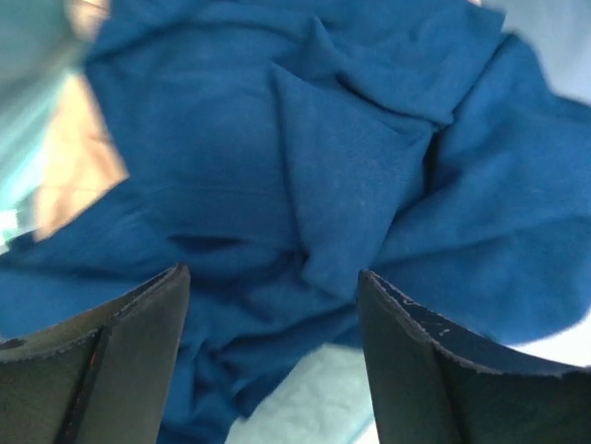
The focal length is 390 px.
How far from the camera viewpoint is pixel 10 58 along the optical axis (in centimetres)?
17.6

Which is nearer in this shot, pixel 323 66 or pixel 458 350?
pixel 458 350

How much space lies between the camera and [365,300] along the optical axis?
135 mm

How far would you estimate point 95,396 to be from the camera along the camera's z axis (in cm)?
7.8

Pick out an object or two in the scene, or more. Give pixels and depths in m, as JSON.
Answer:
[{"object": "crumpled dark blue t-shirt", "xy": [319, 168], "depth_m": 0.187}]

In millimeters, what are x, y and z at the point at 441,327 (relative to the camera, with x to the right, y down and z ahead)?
(34, 25, 91)

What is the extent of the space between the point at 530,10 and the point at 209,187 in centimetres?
20.3

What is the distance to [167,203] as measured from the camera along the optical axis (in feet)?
0.628

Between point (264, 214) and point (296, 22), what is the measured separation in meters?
0.097

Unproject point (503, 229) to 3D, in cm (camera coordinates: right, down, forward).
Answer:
(9.7, 0.4, 18.5)

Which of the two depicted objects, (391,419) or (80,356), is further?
(391,419)

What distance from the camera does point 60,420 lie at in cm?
6.6

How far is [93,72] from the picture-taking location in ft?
0.623

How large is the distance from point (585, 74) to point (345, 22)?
6.13 inches

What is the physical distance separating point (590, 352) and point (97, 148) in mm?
409

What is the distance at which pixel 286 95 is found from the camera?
190 millimetres

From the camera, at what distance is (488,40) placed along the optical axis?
0.217 metres

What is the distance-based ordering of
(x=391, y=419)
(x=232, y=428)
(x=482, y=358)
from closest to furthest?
1. (x=482, y=358)
2. (x=391, y=419)
3. (x=232, y=428)
